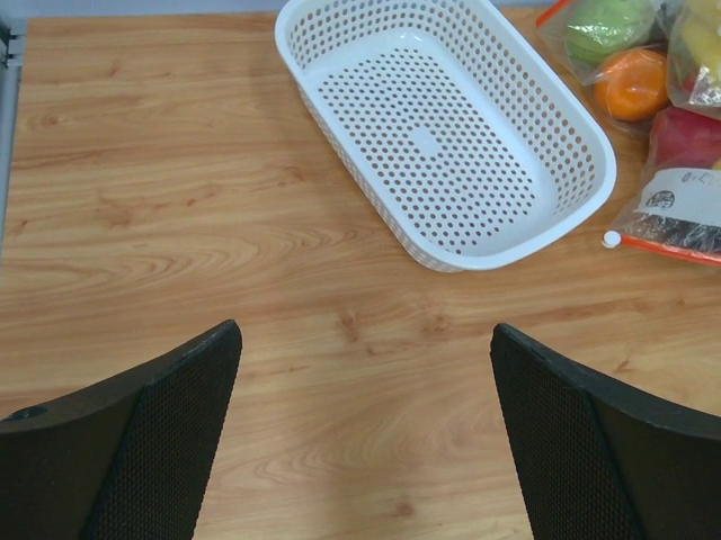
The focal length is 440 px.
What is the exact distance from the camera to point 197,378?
0.368 ft

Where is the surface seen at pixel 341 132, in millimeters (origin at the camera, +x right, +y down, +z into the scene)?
(-24, -129, 401)

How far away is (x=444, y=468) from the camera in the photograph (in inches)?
15.54

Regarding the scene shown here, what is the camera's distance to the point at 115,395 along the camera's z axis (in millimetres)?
85

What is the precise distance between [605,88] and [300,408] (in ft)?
1.65

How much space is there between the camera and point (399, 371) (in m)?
0.42

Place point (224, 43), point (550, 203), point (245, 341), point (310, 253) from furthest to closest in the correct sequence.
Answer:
point (224, 43), point (550, 203), point (310, 253), point (245, 341)

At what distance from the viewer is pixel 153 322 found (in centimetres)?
41.1

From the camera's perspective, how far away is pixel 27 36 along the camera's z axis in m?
0.51

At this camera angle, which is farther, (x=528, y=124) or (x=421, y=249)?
(x=528, y=124)

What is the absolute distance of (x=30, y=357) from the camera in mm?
389

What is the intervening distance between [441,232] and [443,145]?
111mm

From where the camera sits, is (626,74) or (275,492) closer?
(275,492)

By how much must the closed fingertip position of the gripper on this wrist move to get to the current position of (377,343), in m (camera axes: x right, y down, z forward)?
(0.011, 0.048, 0.278)

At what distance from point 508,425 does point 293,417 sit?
0.980ft

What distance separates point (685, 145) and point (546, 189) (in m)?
0.14

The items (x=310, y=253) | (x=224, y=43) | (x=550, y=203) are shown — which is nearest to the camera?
(x=310, y=253)

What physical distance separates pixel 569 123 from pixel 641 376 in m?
0.27

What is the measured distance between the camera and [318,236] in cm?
45.9

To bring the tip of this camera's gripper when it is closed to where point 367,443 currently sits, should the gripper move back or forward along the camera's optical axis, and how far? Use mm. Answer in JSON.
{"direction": "forward", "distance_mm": 246}

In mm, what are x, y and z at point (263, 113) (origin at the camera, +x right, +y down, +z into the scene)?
(-121, -185, 504)

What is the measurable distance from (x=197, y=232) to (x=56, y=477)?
412mm

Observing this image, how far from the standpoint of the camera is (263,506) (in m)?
0.37

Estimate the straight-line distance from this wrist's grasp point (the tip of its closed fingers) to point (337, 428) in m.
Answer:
0.28

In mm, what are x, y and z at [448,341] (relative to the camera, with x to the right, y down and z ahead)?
(80, 67, 435)

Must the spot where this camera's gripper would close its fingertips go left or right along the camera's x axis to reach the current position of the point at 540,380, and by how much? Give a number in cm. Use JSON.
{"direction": "right", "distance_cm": 4.3}

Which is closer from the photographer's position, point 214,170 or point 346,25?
point 214,170
